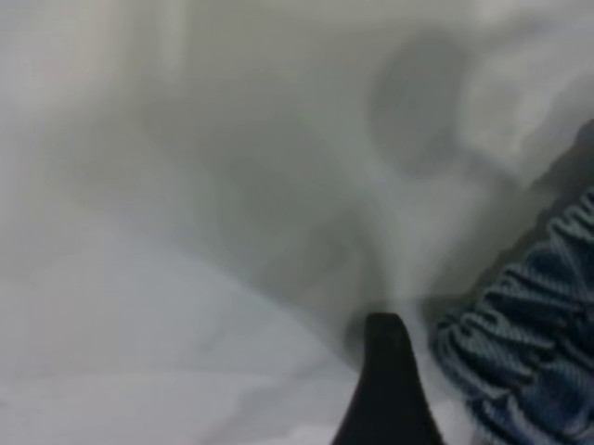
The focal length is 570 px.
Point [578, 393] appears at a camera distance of five inches.
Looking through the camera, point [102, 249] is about four inches away.
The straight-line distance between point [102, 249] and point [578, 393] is four inches.
